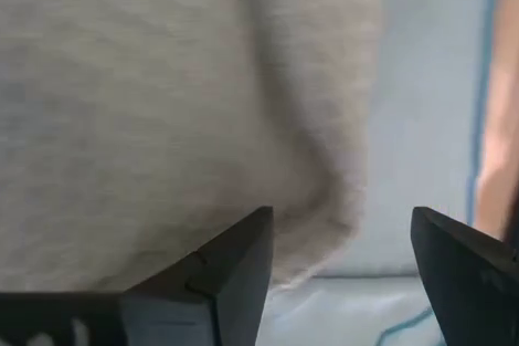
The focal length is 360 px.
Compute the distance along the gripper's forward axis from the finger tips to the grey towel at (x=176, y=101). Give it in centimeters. 0.5 centimeters.
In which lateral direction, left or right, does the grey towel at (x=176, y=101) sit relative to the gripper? Left.
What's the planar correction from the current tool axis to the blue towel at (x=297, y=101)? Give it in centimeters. 1.5 centimeters to the left and 3.1 centimeters up.
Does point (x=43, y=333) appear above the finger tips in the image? No.
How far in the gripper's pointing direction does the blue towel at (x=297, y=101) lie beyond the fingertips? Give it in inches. 0.9 inches.
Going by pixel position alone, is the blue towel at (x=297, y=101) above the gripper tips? Yes.
